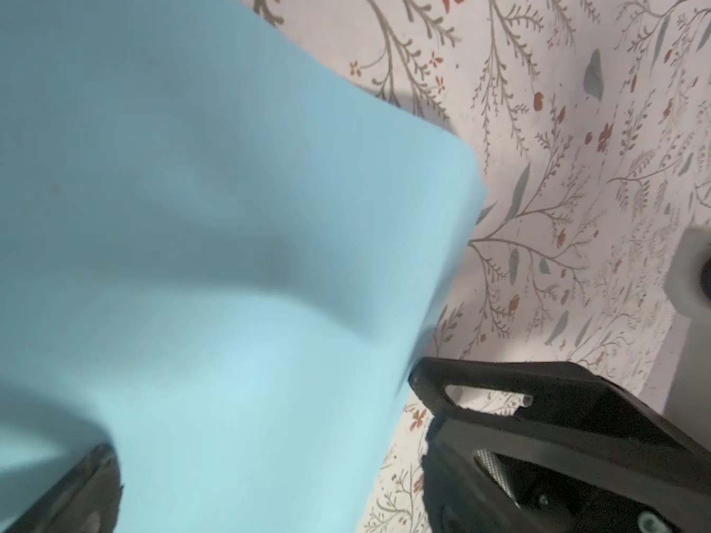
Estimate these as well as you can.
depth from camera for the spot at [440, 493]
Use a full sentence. The range from the camera to the spot at [440, 493] is 3.7 in.
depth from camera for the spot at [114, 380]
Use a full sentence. The range from the camera to the spot at [114, 380] is 3.1 in.
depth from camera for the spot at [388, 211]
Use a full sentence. The range from the camera to the spot at [388, 211] is 5.3 in.
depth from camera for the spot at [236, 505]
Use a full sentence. The range from the camera to the spot at [236, 505] is 4.8 in.
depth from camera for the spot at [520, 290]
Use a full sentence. The range from the camera to the spot at [520, 290] is 9.2 in.
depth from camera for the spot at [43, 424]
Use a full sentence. The range from the camera to the spot at [43, 424] is 2.7 in.
